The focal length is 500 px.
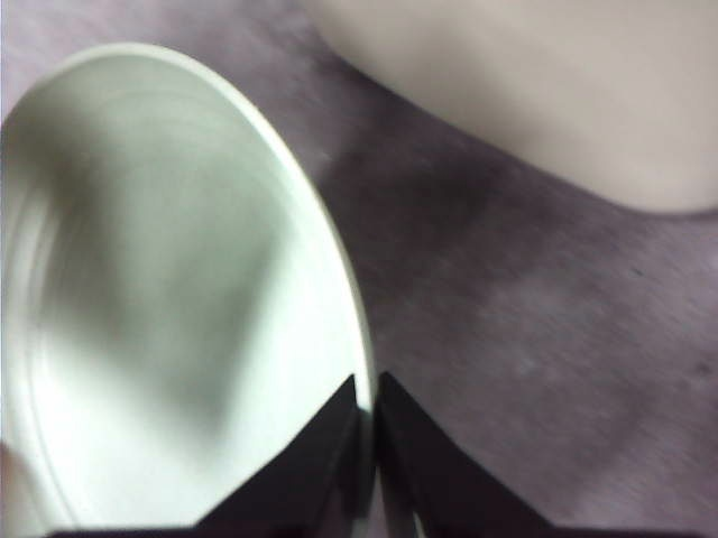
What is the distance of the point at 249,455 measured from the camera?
15.8cm

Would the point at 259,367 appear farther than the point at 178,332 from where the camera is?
No

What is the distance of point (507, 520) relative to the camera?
0.066m

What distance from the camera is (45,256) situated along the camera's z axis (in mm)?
211

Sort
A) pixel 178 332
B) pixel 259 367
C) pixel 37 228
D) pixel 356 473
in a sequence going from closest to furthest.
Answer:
1. pixel 356 473
2. pixel 259 367
3. pixel 178 332
4. pixel 37 228

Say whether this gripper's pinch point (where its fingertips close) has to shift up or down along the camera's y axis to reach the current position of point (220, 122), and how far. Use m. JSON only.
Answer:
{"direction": "up", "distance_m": 0.075}

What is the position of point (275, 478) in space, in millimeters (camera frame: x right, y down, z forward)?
(-14, 32, 77)

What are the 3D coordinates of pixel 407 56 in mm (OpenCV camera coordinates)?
(17, -90, 216)

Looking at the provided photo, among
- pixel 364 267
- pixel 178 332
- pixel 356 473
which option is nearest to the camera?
pixel 356 473

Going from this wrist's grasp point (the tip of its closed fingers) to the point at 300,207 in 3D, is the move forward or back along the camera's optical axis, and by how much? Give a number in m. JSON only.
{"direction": "forward", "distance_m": 0.020}

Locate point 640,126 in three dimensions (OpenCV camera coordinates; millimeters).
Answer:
(83, -43, 156)

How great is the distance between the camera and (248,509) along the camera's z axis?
0.228ft

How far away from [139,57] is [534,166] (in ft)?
0.522

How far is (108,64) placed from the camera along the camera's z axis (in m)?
0.167

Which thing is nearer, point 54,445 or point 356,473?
point 356,473

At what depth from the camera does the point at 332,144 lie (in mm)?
297

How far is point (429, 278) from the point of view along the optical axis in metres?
0.246

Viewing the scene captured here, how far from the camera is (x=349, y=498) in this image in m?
0.097

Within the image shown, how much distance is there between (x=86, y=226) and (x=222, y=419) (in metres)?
0.105

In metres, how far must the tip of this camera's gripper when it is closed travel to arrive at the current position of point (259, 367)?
0.053

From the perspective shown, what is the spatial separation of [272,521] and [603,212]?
0.672 ft

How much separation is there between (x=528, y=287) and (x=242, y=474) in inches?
5.61

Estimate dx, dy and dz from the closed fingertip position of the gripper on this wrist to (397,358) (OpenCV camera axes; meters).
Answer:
(0.013, 0.014, 0.118)

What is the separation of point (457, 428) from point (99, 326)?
0.508ft

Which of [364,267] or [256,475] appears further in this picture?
[364,267]

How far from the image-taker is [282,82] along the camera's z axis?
33.3 centimetres

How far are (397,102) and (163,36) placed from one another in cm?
23.4
